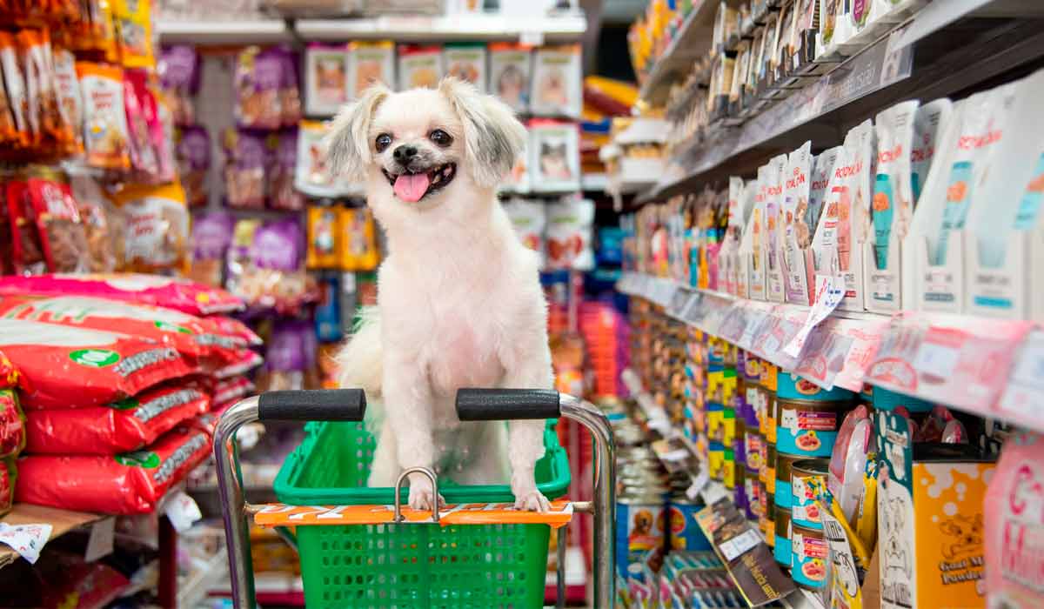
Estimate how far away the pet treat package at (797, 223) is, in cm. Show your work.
Edges: (798, 147), (794, 304)
Real span ≈ 29.0 cm
Apparent span = √((798 - 794)² + (304 - 147)²) = 157 px
Focal length ≈ 810 px
Depth = focal length × real span / apparent span = 810 × 29.0 / 157 = 149.6 cm
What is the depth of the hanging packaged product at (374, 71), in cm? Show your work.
Edges: (352, 41), (352, 98)
Real span ≈ 30.0 cm
Apparent span = 98 - 41 = 57 px
Depth = focal length × real span / apparent span = 810 × 30.0 / 57 = 426.3 cm
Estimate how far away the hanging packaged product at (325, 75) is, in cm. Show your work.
Edges: (325, 43), (325, 117)
Real span ≈ 39.1 cm
Apparent span = 117 - 43 = 74 px
Depth = focal length × real span / apparent span = 810 × 39.1 / 74 = 428.0 cm
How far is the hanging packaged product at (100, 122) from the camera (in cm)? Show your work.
Edges: (99, 63), (109, 169)
Real span ≈ 34.0 cm
Apparent span = √((109 - 99)² + (169 - 63)²) = 106 px
Depth = focal length × real span / apparent span = 810 × 34.0 / 106 = 259.8 cm
